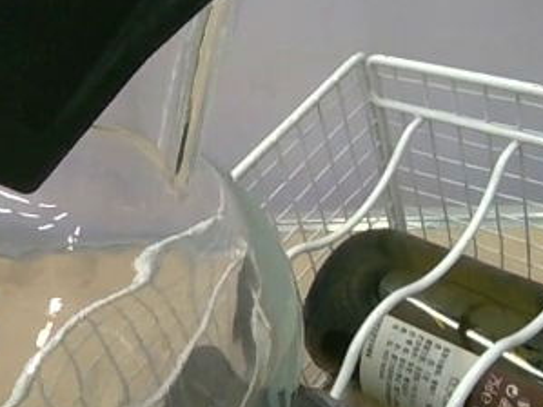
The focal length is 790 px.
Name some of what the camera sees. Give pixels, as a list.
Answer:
- clear glass wine bottle [62, 360]

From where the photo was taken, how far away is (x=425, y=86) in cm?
32.9

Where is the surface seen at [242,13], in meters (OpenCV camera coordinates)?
(-0.019, -0.108, 0.464)

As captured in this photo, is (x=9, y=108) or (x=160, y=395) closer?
(x=9, y=108)

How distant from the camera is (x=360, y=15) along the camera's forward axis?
453 millimetres

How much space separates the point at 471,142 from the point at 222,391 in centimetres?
23.0

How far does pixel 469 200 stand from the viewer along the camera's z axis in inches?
14.23

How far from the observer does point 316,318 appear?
1.178 ft

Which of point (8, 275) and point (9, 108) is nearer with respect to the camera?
point (9, 108)

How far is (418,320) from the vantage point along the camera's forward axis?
0.33 metres

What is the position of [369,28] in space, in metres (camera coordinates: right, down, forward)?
(0.049, -0.094, 0.457)

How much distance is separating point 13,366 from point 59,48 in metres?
0.05

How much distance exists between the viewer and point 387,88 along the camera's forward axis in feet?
1.13

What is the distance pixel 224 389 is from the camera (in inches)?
5.12

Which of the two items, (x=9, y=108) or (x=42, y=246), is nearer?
(x=9, y=108)

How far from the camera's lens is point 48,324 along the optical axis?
119 mm

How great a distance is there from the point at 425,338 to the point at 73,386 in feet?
0.72

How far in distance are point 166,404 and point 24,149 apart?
49 millimetres
